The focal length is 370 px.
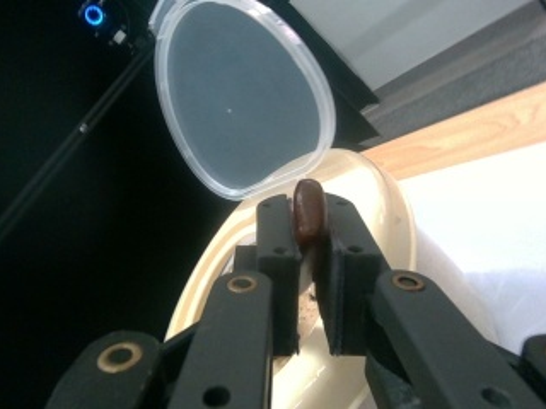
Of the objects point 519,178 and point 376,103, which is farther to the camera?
point 376,103

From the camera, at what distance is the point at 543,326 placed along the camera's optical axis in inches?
8.82

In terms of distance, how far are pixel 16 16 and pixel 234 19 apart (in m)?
1.341

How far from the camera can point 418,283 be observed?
0.236 ft

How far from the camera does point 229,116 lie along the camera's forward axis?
0.251m

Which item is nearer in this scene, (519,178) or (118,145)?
(519,178)

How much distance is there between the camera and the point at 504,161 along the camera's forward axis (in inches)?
12.70

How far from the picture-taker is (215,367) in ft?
0.173

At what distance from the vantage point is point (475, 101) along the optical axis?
152.8 cm

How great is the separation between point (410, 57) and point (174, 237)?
1489 millimetres

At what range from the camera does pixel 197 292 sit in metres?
0.290

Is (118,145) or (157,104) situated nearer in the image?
(118,145)

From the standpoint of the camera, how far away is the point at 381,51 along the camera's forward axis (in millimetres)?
1915

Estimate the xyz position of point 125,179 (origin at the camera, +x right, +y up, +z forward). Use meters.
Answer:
(-0.494, 0.083, 1.229)

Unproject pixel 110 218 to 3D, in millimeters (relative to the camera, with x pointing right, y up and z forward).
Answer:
(-523, -47, 1178)

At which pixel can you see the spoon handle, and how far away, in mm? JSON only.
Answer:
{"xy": [309, 212], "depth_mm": 93}

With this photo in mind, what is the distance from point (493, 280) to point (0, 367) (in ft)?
3.852

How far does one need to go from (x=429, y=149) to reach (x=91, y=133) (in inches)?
43.12

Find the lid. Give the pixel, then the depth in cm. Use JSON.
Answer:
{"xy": [244, 97], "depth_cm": 22.9}
